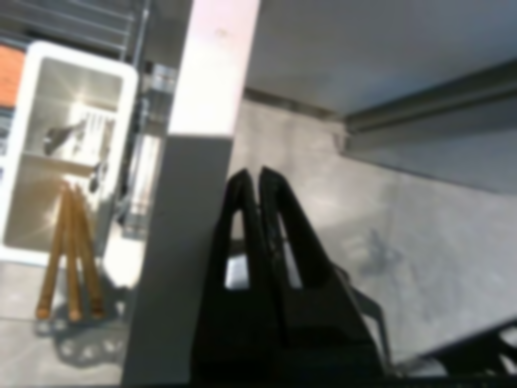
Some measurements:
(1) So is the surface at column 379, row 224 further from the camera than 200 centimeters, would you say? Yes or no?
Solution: No
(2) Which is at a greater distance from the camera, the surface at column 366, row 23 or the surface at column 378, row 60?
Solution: The surface at column 378, row 60
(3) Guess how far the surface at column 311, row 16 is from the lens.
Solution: 46.8 centimeters
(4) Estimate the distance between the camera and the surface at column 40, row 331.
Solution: 76.1 centimeters
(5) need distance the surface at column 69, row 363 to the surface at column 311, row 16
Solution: 86.8 centimeters
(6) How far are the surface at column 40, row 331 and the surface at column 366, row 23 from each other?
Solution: 89.1 centimeters
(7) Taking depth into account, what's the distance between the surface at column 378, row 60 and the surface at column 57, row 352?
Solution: 90.0 centimeters
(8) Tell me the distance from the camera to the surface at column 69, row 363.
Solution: 77.5 centimeters
